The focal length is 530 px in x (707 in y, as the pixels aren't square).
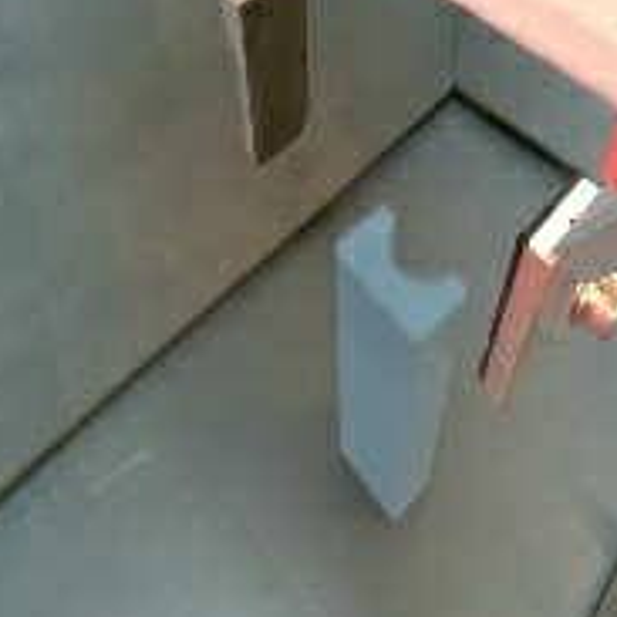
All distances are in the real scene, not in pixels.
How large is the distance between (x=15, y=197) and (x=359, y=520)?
0.610ft

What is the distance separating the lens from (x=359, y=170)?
1.079ft

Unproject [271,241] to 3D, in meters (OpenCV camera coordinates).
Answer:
(-0.020, -0.028, 0.301)

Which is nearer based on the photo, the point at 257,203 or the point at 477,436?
the point at 477,436

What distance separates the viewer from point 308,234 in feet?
1.040

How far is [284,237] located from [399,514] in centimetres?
13.6

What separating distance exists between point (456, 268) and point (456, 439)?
0.275 ft

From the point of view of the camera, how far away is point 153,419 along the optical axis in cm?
26.2

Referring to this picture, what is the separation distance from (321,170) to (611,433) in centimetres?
18.9

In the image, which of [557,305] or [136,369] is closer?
[557,305]

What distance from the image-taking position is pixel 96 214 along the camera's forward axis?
0.258 meters

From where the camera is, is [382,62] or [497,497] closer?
[497,497]

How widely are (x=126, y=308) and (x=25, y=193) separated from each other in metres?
0.057

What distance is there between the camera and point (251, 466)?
246 mm

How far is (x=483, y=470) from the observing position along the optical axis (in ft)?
0.778

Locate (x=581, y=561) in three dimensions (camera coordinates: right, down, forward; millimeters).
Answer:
(117, 81, 214)

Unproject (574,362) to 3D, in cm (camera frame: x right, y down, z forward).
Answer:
(13.7, 2.1, 26.2)

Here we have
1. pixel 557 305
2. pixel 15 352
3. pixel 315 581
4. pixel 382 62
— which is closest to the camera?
pixel 557 305

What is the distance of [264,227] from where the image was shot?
0.299m

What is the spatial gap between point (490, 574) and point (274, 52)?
176 mm

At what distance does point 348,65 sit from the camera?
12.82 inches

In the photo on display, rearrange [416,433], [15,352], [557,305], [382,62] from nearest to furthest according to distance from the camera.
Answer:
[557,305], [416,433], [15,352], [382,62]

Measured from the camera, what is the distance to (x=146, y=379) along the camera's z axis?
10.77 inches
